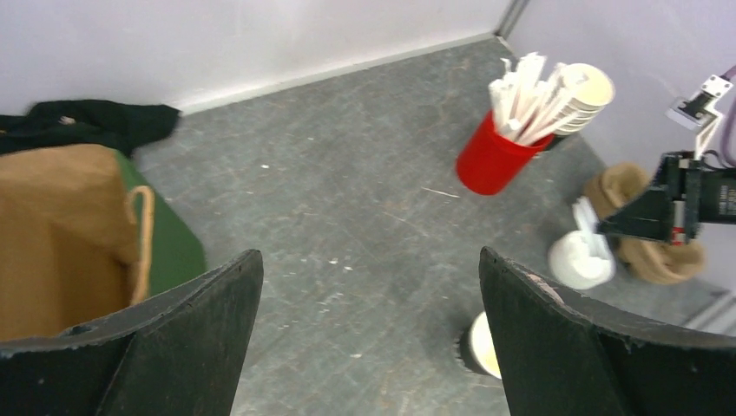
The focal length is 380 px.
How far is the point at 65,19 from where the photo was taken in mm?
478

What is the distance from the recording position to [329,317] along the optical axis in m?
0.550

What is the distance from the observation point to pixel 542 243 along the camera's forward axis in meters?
0.667

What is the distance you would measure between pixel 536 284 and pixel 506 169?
54.6 centimetres

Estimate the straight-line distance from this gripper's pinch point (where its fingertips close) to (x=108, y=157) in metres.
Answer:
0.298

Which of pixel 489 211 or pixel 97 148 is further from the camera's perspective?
pixel 489 211

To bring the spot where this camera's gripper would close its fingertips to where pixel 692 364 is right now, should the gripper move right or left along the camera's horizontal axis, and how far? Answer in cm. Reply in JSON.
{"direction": "right", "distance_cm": 4.4}

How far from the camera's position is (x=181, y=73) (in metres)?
0.620

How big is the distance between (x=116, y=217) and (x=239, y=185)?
21.3cm

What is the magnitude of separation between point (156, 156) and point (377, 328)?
451 mm

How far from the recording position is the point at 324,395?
1.655 feet

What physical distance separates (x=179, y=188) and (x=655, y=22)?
2.800 ft

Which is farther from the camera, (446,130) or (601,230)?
(446,130)

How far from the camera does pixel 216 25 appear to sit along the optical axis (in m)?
0.579

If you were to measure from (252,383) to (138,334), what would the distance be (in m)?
0.487

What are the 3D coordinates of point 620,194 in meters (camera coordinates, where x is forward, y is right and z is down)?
(0.696, 0.460, -0.027)

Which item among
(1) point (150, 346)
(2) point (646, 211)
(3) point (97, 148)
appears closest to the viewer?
(1) point (150, 346)

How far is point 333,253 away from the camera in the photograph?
0.593 metres

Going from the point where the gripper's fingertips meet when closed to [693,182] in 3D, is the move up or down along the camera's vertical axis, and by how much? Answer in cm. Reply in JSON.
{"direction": "up", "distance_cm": 4.6}

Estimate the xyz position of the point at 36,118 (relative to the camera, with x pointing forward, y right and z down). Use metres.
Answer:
(0.543, -0.494, -0.133)

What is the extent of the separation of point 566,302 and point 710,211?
1.375ft

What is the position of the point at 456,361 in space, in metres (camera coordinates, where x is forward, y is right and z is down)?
(0.553, 0.123, 0.226)

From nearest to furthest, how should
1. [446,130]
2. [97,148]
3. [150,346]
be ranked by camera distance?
1. [150,346]
2. [97,148]
3. [446,130]

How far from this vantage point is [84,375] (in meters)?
0.057

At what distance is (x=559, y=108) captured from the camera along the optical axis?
1.855 ft

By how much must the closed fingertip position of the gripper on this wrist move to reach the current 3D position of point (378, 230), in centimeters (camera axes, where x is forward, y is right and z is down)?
(47.3, 1.0, 1.7)

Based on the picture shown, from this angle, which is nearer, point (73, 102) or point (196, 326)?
point (196, 326)
